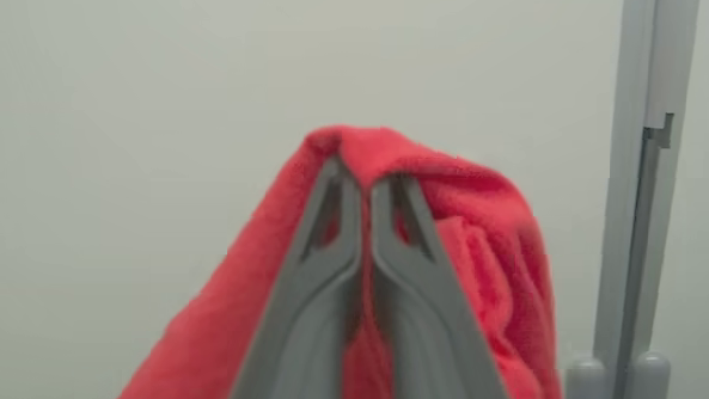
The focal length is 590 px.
How far into the scene is the point at (184, 281), counting from the camera? Tell me briefly.
=> Roughly 0.600 m from the viewpoint.
Roughly how far is the point at (184, 281) from the point at (654, 94) in the actual scene? Tell me briefly.
=> Looks like 0.488 m.
I need to know if the point at (8, 114) is closer than 0.4 m to the camera.
=> no
